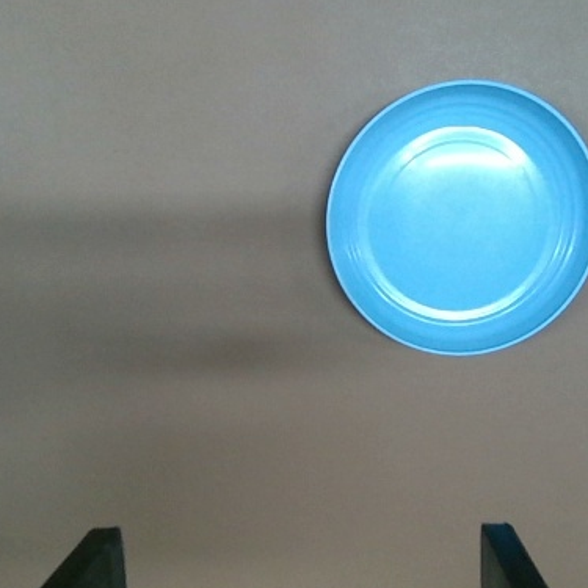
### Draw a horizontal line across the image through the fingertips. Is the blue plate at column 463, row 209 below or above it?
above

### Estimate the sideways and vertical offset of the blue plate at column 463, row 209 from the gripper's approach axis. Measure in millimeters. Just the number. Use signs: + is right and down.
(103, -103)

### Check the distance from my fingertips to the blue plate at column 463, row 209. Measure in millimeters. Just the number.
336

